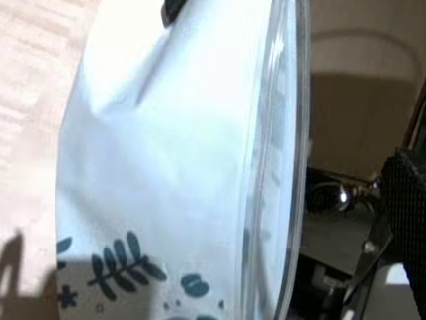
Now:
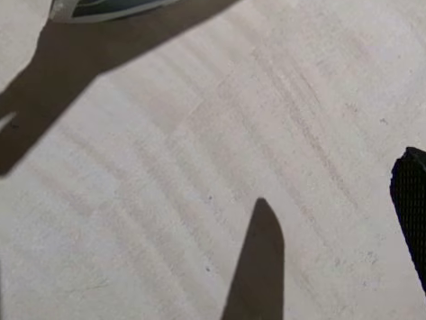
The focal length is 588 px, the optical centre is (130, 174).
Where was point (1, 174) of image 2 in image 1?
out of view
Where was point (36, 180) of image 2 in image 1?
out of view
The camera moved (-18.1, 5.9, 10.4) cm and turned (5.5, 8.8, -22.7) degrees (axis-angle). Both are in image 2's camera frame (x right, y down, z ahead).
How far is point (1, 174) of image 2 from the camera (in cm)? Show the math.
Match in image 1: out of view, so can't triangulate
Depth ≈ 14.7 cm
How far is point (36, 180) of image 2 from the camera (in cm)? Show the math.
Match in image 1: out of view, so can't triangulate
Depth ≈ 14.9 cm
